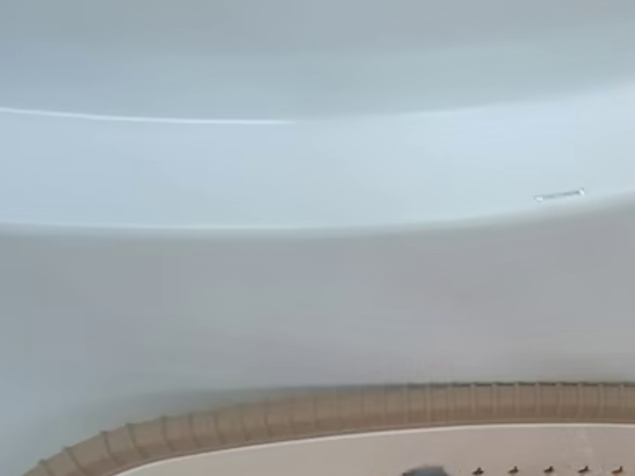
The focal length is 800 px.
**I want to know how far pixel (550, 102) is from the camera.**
6.5 inches

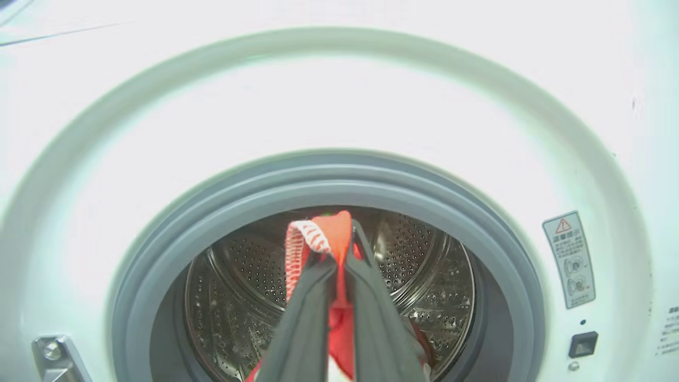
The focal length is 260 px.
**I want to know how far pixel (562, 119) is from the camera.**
5.6 inches

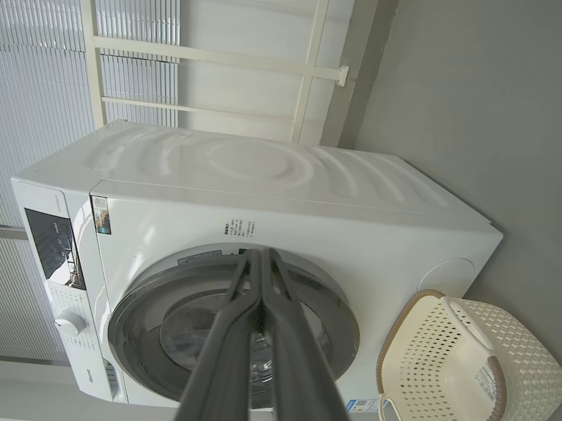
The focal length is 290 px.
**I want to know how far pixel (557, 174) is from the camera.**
19.1 inches

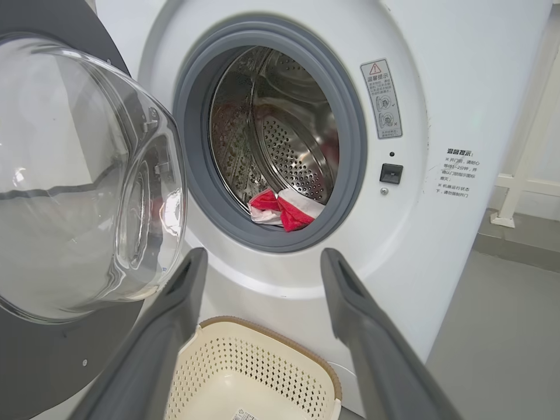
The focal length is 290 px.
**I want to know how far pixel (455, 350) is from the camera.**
26.9 inches

